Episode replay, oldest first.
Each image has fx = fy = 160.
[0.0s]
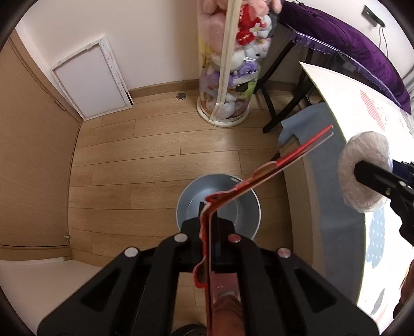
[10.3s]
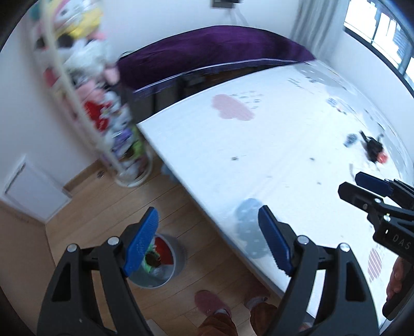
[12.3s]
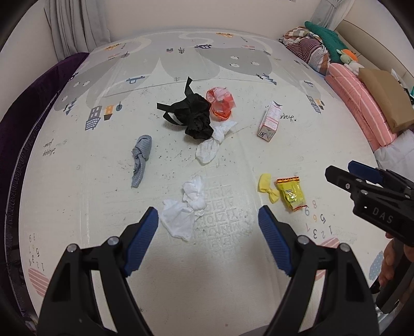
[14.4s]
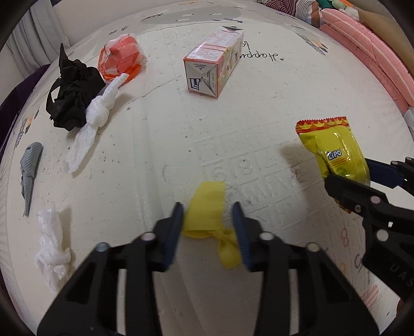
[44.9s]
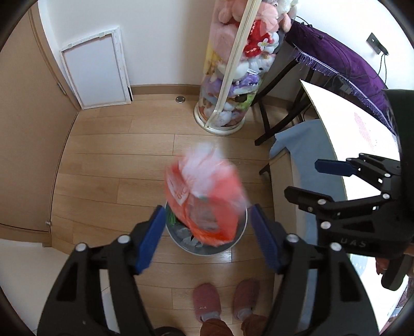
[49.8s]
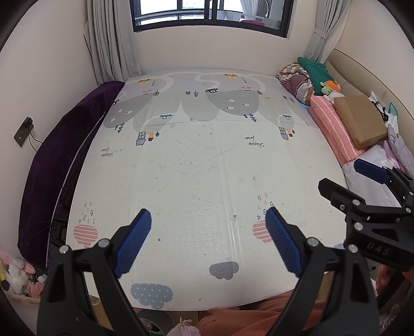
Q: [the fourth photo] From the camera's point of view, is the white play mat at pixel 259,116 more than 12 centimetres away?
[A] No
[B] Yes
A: B
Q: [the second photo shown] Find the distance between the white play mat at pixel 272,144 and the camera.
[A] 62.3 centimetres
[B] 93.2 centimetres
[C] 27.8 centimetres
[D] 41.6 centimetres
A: D
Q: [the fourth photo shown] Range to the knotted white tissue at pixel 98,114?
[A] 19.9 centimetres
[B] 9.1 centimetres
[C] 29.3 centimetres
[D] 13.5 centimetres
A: D
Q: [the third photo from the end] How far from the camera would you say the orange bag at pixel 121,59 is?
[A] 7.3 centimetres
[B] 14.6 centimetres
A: B
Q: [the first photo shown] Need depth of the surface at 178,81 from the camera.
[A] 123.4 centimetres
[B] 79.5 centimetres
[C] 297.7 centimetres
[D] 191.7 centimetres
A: B
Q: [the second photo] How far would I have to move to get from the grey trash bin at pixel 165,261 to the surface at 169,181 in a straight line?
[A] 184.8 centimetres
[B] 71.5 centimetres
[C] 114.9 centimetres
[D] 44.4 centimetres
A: D
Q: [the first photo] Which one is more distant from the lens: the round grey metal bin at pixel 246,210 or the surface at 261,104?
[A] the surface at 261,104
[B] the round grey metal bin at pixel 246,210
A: A
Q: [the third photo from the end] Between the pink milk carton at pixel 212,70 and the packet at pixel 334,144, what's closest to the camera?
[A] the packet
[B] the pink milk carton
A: A
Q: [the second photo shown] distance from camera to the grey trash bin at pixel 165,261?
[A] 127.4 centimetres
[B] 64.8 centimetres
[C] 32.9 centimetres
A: B
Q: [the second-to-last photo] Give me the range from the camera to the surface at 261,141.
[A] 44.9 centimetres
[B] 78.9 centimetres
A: B
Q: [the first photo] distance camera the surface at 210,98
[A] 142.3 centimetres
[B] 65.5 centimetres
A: B
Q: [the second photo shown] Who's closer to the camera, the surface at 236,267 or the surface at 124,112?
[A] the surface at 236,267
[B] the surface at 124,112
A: B
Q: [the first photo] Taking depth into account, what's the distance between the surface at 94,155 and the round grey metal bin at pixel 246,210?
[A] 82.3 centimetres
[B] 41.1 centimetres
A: A
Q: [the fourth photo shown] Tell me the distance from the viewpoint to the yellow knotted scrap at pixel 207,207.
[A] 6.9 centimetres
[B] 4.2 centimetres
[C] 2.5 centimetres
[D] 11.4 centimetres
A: D
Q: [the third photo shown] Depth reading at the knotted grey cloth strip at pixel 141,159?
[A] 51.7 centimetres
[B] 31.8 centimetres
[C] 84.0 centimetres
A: B
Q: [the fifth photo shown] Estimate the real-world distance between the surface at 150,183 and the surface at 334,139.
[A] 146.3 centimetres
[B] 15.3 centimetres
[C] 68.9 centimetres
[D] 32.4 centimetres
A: C
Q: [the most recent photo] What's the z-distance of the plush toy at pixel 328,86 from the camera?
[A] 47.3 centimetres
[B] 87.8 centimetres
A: B
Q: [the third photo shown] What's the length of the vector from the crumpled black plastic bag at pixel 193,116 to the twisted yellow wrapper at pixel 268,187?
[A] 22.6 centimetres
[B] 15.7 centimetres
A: A
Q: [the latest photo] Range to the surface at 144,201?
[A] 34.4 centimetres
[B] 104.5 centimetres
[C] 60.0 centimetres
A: C
